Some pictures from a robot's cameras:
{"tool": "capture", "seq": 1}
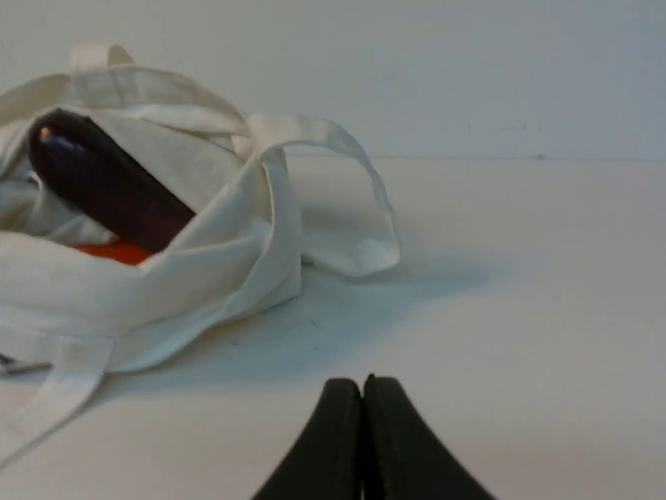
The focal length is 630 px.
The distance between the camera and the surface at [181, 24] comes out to 601 mm.
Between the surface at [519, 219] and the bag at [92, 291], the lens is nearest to the bag at [92, 291].
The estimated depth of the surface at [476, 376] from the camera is 360 mm.
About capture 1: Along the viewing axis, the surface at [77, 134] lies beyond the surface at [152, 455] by 58 mm.
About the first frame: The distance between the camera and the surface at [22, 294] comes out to 312 mm.
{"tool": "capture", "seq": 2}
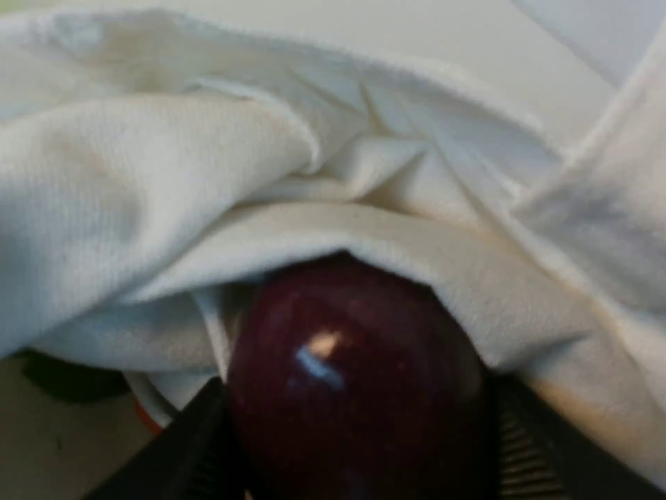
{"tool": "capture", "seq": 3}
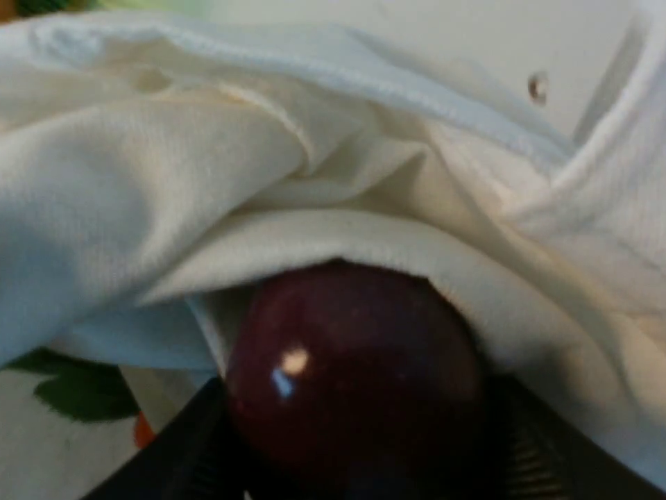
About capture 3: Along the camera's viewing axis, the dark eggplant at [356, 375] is 88 mm out.
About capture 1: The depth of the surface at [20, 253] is 308 mm.
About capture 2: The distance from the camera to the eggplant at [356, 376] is 88 mm.
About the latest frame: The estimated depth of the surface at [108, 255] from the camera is 101 mm.
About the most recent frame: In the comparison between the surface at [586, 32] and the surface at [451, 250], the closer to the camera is the surface at [451, 250].
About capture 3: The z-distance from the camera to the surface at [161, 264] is 103 mm.
